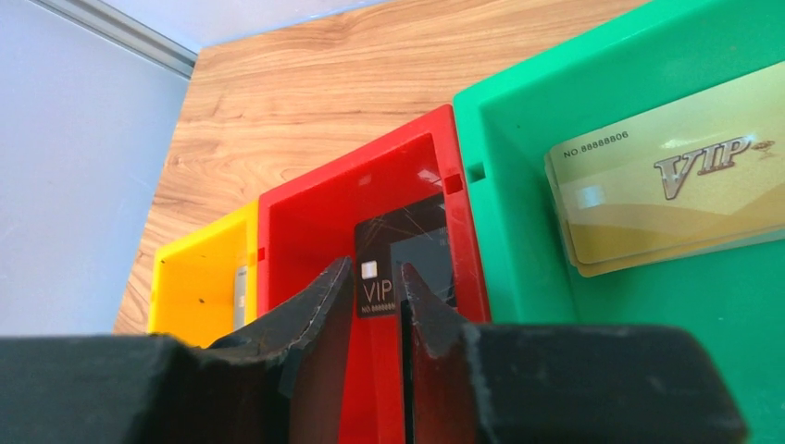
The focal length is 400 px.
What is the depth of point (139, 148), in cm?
52.8
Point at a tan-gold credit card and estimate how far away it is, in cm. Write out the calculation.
Position in the image: (668, 179)
Endpoints: (663, 106), (699, 249)
Size in the image = √((699 − 663)² + (249 − 106)²) = 147 px
Real size ≈ 5.6 cm
Depth = focal length × real size / size in the image = 400 × 5.6 / 147 = 15.2 cm
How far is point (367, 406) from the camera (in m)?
0.219
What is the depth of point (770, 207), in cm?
12.8
